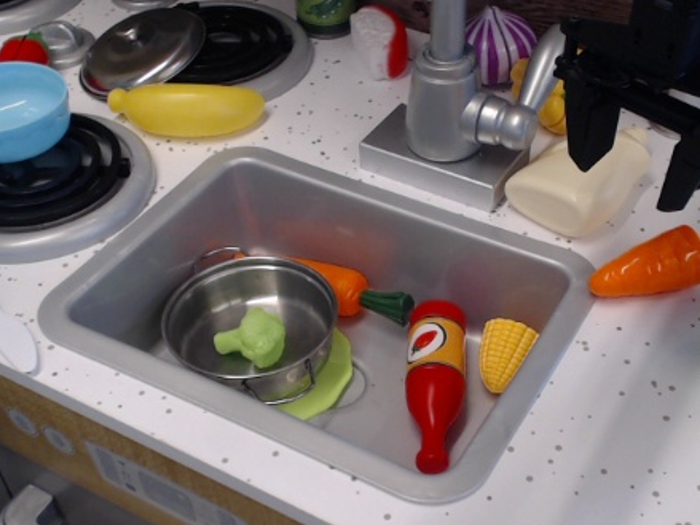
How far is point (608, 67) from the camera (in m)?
0.453
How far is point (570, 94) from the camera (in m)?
0.453
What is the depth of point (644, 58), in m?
0.418
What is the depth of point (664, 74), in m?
0.416
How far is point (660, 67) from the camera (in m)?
0.416
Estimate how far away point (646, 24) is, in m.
0.408
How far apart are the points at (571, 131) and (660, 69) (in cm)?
6.1
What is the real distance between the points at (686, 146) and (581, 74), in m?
0.059
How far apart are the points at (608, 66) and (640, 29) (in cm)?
4.4
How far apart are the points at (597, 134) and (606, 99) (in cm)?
2.7
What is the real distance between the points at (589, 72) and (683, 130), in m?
0.051
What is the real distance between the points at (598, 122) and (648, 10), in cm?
7.5
